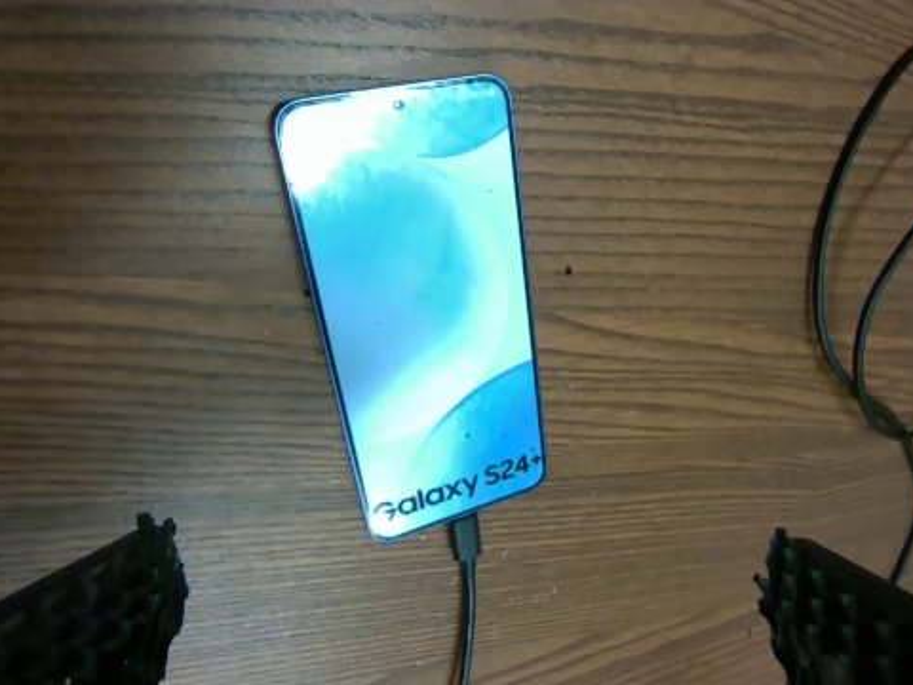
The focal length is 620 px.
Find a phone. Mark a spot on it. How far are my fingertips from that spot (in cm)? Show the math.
Where the fingertips would meet: pixel (472, 563), depth ≈ 9.5 cm
Phone: pixel (394, 153), depth ≈ 19.2 cm
Forward = object depth - fingertip depth = 19.2 - 9.5 = 9.7 cm
Right of the fingertips ≈ -2.5 cm
Down from the fingertips ≈ -9.3 cm
Straight-line distance = √(forward² + right² + down²) = √(9.7² + (-2.5)² + (-9.3)²) = 13.7 cm
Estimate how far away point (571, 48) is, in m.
0.213
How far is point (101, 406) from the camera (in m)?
0.188
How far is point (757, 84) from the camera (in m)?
0.248
